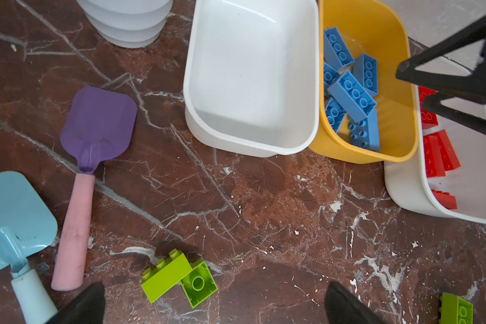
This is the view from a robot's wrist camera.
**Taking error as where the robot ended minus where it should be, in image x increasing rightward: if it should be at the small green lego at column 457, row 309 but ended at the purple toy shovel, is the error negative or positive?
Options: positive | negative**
negative

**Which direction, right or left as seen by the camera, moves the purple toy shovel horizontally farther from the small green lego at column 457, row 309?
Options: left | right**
left

